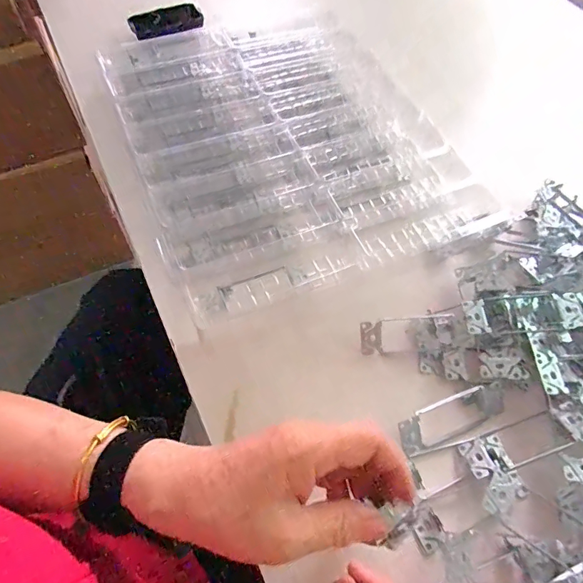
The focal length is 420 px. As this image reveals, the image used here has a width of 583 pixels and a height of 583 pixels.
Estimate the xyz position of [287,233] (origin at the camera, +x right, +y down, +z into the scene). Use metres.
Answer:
(-0.004, -0.063, 0.448)

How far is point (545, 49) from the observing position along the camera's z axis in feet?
2.582

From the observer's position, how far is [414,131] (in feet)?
1.663

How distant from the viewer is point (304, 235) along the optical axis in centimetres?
43.1

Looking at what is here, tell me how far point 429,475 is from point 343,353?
127 millimetres

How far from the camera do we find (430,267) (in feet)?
1.498

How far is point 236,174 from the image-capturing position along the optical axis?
460 millimetres

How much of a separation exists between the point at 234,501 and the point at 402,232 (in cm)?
32.0

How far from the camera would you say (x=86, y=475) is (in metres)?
0.257

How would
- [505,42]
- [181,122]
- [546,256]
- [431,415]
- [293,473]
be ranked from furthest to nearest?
[505,42], [181,122], [546,256], [431,415], [293,473]

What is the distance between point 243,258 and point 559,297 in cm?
30.8

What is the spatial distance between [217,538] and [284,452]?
5.8 cm

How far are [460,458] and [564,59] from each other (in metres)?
0.816

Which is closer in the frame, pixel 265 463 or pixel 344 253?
pixel 265 463

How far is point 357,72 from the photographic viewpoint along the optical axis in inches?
22.02

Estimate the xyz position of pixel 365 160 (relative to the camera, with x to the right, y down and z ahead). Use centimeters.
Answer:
(9.0, -15.8, 50.3)

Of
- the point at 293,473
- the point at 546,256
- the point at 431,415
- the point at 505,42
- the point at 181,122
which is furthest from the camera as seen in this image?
the point at 505,42

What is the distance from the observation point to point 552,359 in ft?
1.224

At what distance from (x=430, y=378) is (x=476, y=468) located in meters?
0.085

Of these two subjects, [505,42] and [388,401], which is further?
[505,42]

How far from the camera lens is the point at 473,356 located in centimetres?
39.7

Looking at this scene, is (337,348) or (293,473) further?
(337,348)

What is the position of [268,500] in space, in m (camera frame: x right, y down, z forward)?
(-0.013, 0.114, 0.227)
